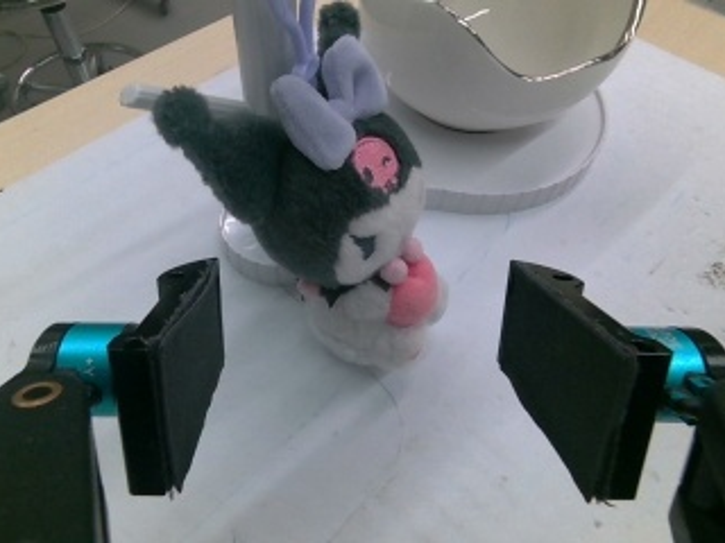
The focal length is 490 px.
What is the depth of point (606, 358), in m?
0.074
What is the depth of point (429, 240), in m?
0.249
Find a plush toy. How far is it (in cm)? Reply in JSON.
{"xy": [309, 173], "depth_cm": 14.5}
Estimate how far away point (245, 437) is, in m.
0.195
